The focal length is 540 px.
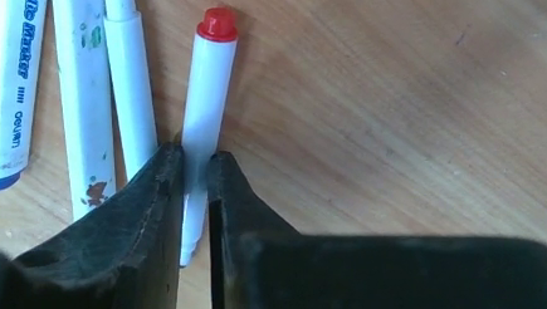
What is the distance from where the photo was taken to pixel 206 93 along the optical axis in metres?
0.130

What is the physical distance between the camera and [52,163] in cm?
15.6

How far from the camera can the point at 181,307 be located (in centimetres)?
19.0

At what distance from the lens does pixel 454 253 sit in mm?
36

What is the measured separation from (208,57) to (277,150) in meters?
0.037

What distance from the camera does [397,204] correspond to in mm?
158

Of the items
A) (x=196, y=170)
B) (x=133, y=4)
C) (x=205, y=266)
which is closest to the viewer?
(x=133, y=4)

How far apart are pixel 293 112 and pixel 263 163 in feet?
0.062

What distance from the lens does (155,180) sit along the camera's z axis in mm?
115

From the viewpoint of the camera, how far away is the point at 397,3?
0.404 feet

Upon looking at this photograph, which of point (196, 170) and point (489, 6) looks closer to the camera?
point (489, 6)

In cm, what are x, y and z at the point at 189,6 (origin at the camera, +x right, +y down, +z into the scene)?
(-2.0, -3.5, 12.5)

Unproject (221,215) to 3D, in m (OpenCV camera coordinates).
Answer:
(-0.009, 0.011, 0.097)

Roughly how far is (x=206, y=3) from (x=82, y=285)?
0.297ft

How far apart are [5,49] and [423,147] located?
0.109 metres

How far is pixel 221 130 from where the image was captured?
14.6cm

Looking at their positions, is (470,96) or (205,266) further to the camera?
(205,266)

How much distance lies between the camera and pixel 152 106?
0.452 feet

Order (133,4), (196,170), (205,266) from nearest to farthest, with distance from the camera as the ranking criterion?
1. (133,4)
2. (196,170)
3. (205,266)

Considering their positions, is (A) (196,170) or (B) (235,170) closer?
(B) (235,170)

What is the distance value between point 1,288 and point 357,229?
135 millimetres

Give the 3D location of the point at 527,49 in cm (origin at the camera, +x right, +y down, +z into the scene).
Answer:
(5.8, -2.5, 12.9)

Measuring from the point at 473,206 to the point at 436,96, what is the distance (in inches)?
1.49
